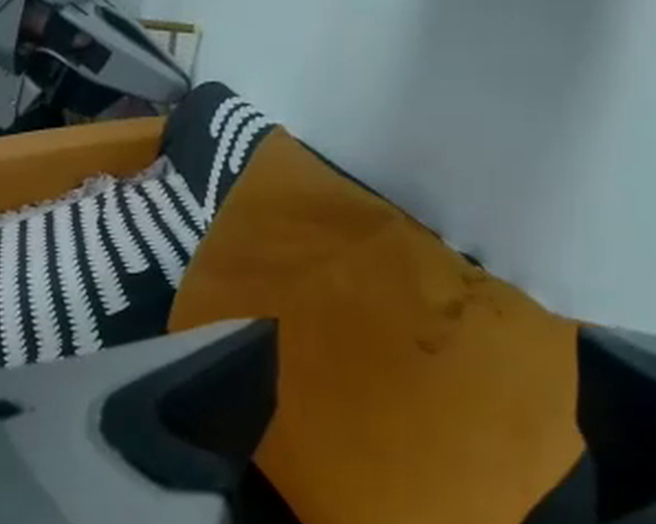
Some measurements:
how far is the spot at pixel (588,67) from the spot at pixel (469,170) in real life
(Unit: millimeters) 186mm
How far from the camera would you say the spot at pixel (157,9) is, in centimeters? 121.8cm
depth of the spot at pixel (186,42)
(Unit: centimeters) 93.4cm
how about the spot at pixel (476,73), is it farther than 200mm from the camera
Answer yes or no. Yes
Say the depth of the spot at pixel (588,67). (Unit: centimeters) 21.2cm
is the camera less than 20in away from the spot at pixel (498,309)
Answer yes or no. Yes
